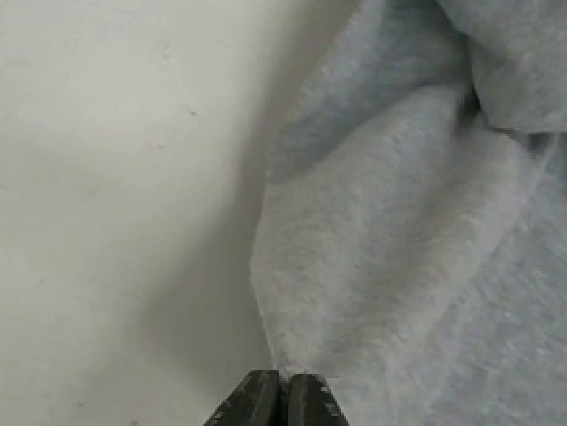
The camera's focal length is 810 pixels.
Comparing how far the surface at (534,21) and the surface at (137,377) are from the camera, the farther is the surface at (534,21).
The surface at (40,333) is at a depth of 10.2 in.
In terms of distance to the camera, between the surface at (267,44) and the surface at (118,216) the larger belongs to the surface at (267,44).
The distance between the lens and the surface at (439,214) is 11.8 in.
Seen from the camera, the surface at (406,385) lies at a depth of 11.2 in.
